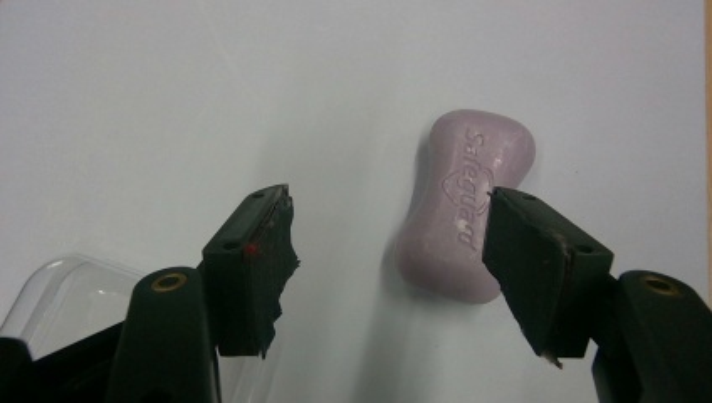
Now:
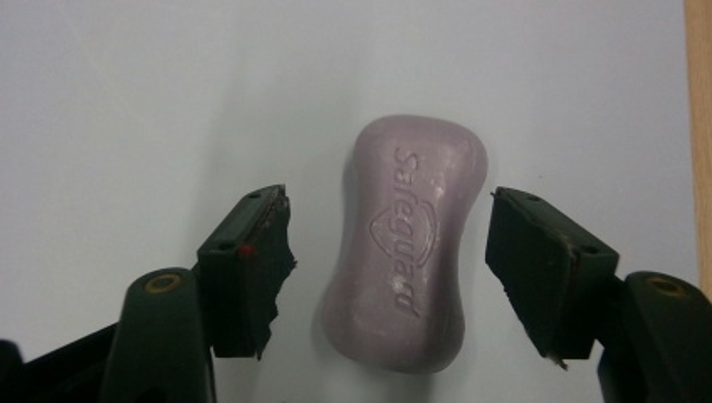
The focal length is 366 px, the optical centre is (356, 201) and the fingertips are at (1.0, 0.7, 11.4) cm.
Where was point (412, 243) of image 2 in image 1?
[474, 197]
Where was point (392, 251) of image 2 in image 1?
[458, 201]
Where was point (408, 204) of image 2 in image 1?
[473, 169]
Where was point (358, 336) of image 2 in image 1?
[426, 262]
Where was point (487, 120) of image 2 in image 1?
[537, 123]
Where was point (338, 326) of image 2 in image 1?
[410, 253]
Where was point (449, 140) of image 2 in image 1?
[508, 127]
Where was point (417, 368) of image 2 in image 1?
[467, 295]
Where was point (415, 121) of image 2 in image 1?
[482, 114]
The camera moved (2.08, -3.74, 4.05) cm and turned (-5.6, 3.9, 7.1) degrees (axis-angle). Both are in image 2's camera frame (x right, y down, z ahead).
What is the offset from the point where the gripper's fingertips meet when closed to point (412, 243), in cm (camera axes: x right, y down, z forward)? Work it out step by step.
In image 1: (474, 197)
Lens distortion: small
Corrected for the turn = (474, 197) rotated by (5.6, -3.9, -7.1) degrees = (444, 149)
Disparity in y = 149 - 243 = -94 px
Pixels from centre = 149 - 201 = -52 px
Depth = (focal length * move down - pixels from centre * move ahead) / disparity = (366 * (-3.74) - (-52) * 4.05) / (-94) = (-1368.84 - (-210.6)) / (-94) = -1158.24 / (-94) = 12.3 cm
Right of the camera = (x - centre x) * depth / focal length = (412 - 356) * 12.3 / 366 = 1.9 cm
Down from the camera = (y - centre y) * depth / focal length = (243 - 201) * 12.3 / 366 = 1.4 cm
From the fingertips = (right, down, depth) - fingertips = (1.9, 1.4, 12.3) - (1.0, 0.7, 11.4) = (0.9, 0.7, 0.9) cm
If I closed now, would that point be between the fingertips? maybe
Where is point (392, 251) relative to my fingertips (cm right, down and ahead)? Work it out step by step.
In image 1: (458, 201)
Lens distortion: small
Corrected for the turn = (458, 201) rotated by (5.6, -3.9, -7.1) degrees = (429, 154)
Disparity in y = 154 - 251 = -97 px
Pixels from centre = 154 - 201 = -47 px
Depth = (focal length * move down - pixels from centre * move ahead) / disparity = (366 * (-3.74) - (-47) * 4.05) / (-97) = (-1368.84 - (-190.35)) / (-97) = -1178.49 / (-97) = 12.1 cm
Right of the camera = (x - centre x) * depth / focal length = (392 - 356) * 12.1 / 366 = 1.2 cm
Down from the camera = (y - centre y) * depth / focal length = (251 - 201) * 12.1 / 366 = 1.7 cm
From the fingertips = (right, down, depth) - fingertips = (1.2, 1.7, 12.1) - (1.0, 0.7, 11.4) = (0.2, 1.0, 0.7) cm
If I closed now, would that point be between the fingertips? maybe
